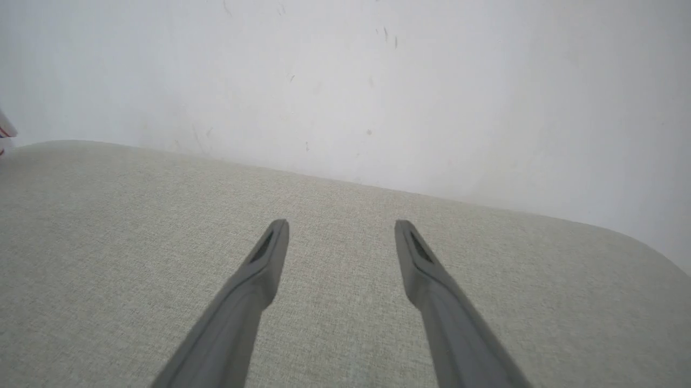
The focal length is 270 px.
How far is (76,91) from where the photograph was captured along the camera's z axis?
613mm

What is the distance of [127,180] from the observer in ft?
1.084

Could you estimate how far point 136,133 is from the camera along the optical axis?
0.633 meters

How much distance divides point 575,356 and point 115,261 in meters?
0.352

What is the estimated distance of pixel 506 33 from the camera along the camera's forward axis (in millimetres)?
382

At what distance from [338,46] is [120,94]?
0.528 meters

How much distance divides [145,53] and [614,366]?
819 millimetres

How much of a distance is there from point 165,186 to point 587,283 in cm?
46.9

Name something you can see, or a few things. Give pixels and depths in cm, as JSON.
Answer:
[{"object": "wall", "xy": [378, 81], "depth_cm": 45.5}, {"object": "bench", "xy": [107, 215], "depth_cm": 25.9}]

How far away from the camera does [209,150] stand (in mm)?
606

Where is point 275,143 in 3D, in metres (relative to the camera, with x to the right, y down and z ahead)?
(-0.151, -0.150, 0.560)

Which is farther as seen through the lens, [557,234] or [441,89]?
[441,89]

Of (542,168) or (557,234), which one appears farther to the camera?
(542,168)

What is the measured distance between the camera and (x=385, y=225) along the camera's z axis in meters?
0.290

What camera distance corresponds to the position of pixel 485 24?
0.382 metres

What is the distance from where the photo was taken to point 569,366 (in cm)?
16.8

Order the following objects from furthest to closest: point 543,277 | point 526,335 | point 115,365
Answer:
point 543,277, point 526,335, point 115,365

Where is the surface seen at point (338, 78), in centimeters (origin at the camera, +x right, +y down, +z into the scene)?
(-1.5, -24.1, 46.7)
